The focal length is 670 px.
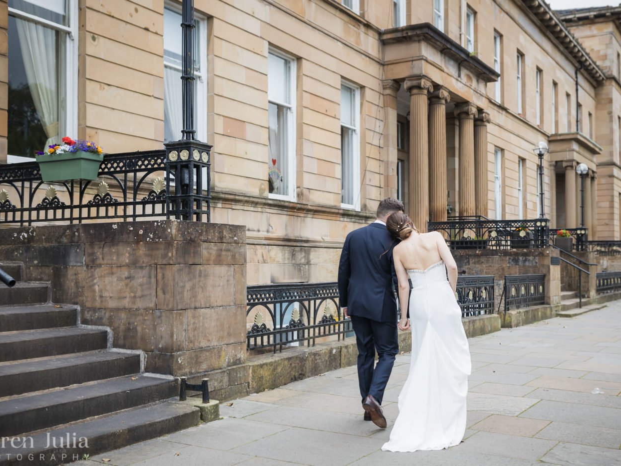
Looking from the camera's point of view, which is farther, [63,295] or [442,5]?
[442,5]

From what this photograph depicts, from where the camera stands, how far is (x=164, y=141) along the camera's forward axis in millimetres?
12898

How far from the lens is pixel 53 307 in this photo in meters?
7.29

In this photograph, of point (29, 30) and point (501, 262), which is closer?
point (29, 30)

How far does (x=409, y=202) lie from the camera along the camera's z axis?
21.5 meters

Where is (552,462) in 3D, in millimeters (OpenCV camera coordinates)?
(1877, 1775, 5188)

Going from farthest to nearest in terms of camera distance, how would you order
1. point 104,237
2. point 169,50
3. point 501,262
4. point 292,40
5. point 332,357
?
point 501,262 → point 292,40 → point 169,50 → point 332,357 → point 104,237

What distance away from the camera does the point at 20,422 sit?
522 cm

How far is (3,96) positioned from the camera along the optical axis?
954cm

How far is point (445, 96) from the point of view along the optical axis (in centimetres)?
2120

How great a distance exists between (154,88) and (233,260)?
606 cm

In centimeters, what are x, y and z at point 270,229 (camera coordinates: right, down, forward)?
(-91, -9, 1523)

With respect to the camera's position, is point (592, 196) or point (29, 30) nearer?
point (29, 30)

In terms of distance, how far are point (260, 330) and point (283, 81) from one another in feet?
31.3

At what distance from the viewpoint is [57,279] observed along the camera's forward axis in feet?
24.8

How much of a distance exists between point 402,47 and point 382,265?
14.8 metres

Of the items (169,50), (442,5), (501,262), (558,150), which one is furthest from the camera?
(558,150)

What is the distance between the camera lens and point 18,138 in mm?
10201

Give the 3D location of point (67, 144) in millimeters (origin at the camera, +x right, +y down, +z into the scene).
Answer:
(-2811, -1023, 7801)

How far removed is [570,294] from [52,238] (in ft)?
59.4

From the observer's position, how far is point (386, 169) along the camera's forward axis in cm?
2008

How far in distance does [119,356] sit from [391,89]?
1530 centimetres

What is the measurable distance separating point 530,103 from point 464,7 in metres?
9.25
